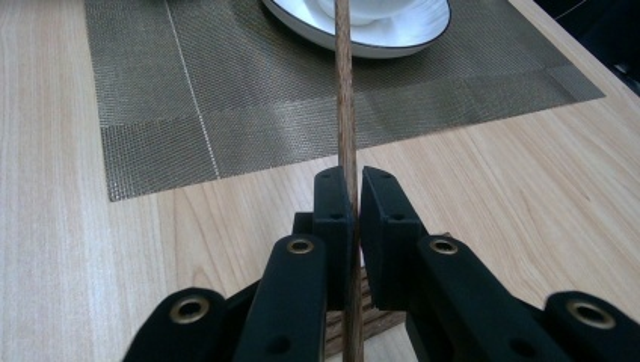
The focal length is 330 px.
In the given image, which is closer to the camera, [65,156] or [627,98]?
[65,156]

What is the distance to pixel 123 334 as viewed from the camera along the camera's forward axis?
14.1 cm

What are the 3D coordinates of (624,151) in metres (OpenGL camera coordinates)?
(0.279, 0.027, -0.298)

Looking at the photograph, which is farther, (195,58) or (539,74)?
(539,74)

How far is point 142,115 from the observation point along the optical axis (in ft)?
0.658

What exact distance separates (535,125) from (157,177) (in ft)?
0.994

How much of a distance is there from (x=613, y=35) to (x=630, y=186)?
4.709 ft

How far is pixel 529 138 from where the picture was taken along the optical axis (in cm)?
27.6

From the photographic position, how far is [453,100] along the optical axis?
27.8cm

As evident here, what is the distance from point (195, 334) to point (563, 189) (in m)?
0.291

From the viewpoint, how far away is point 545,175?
256mm

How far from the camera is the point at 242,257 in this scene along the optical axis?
17.0 centimetres

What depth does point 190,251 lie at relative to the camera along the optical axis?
0.165 m

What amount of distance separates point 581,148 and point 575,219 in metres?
0.085

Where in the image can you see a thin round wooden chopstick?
(344,113)

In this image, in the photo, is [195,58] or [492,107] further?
[492,107]

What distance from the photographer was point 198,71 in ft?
0.753

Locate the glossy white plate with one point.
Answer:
(393, 35)

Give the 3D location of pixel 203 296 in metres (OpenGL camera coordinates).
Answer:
(-0.021, -0.021, -0.060)
